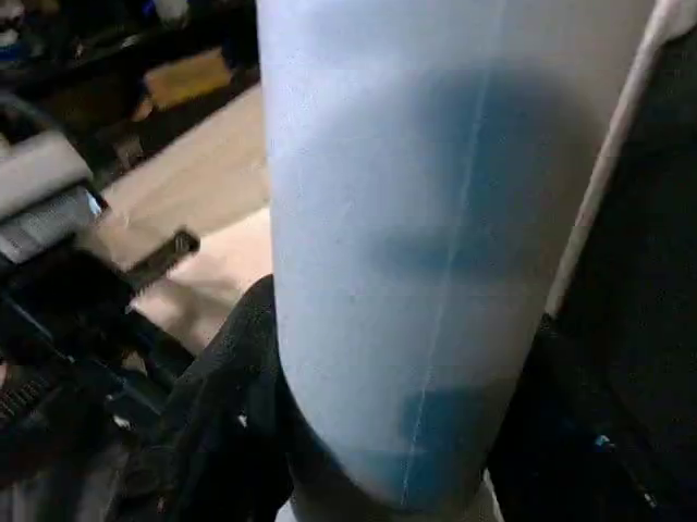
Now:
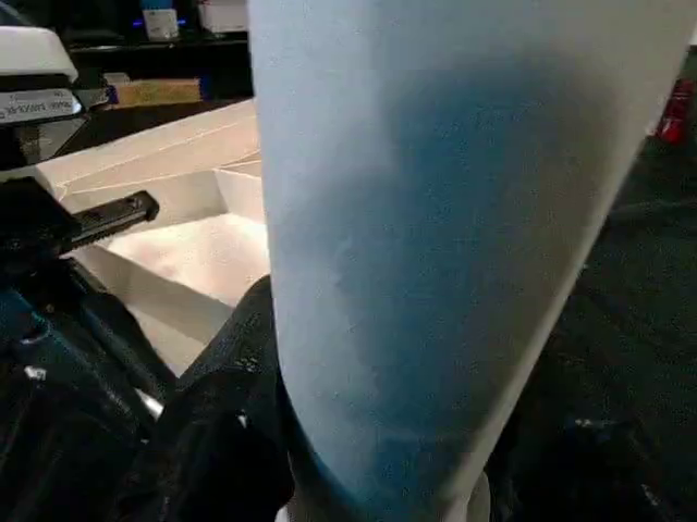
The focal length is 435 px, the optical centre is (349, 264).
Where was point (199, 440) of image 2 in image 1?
on the gripper
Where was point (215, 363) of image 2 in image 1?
on the gripper
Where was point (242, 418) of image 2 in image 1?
on the gripper
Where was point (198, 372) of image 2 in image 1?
on the gripper
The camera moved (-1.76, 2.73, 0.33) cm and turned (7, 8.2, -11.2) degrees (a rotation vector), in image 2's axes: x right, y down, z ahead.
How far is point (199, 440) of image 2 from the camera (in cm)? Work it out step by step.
Same point in image 1: it moves with the camera, so can't triangulate
Depth by eye ≈ 5.3 cm
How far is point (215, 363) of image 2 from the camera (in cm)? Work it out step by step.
Same point in image 1: it moves with the camera, so can't triangulate
Depth by eye ≈ 6.6 cm
